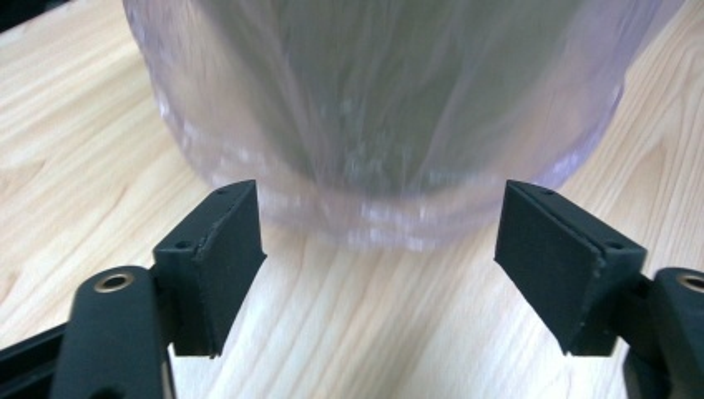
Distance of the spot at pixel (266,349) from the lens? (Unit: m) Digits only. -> 0.150
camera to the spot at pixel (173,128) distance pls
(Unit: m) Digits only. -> 0.219
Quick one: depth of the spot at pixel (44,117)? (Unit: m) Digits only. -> 0.244
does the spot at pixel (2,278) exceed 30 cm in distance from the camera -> No
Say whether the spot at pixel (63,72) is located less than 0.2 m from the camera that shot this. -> No
